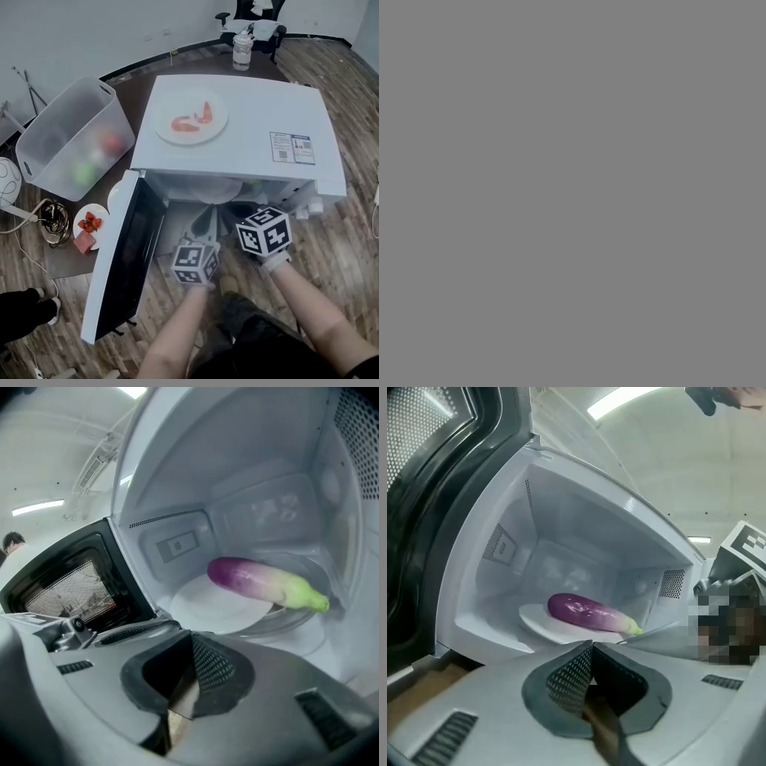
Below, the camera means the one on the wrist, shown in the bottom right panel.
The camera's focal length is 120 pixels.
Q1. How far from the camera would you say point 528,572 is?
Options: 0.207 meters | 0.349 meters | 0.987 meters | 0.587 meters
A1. 0.349 meters

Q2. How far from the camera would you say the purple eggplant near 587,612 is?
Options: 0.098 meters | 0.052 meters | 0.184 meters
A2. 0.184 meters

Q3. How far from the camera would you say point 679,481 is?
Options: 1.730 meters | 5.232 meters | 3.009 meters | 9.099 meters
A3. 1.730 meters

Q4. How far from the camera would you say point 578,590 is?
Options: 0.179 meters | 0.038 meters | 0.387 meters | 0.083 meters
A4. 0.387 meters

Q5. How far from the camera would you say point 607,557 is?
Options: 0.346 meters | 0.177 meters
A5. 0.346 meters

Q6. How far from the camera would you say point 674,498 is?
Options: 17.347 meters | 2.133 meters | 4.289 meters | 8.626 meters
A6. 2.133 meters

